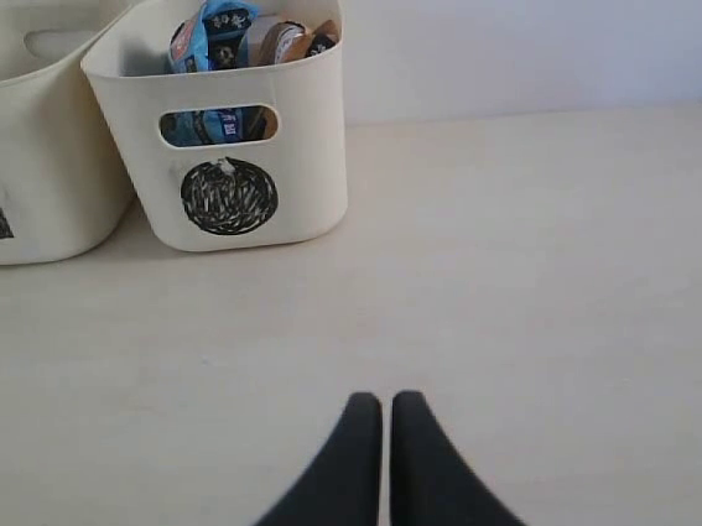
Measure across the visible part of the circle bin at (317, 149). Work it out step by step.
Physical span ≈ 16.1 cm
Opposite edges: (109, 127), (344, 123)
Span in pixels = sqrt((344 - 109)^2 + (127 - 123)^2) = 235 px
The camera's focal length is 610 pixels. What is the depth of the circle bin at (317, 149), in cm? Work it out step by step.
Distance = focal length * physical span / span in pixels = 610 * 16.1 / 235 = 41.8 cm
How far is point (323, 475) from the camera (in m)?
0.084
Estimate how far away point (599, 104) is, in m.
0.672
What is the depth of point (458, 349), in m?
0.379
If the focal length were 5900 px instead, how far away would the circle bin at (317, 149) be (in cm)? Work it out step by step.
Distance = focal length * physical span / span in pixels = 5900 * 16.1 / 235 = 404.2 cm
